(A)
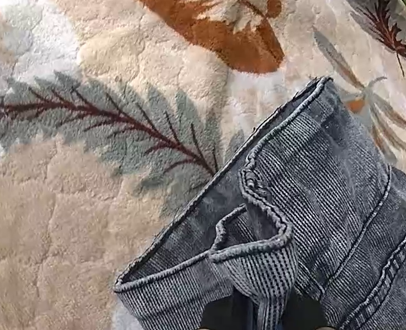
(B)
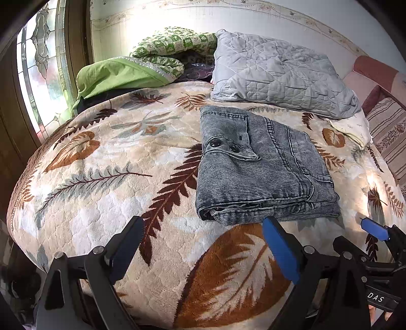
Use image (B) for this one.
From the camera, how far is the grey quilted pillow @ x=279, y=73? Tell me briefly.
40.5 cm or so.
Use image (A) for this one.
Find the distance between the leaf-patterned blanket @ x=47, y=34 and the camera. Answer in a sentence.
The leaf-patterned blanket @ x=47, y=34 sits about 15.7 cm away.
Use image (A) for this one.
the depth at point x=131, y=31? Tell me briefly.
Somewhere near 18.1 cm.
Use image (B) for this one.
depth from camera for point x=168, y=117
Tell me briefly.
Looks like 36.7 cm.
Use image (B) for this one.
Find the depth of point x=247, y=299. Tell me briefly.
Roughly 12.3 cm from the viewpoint.
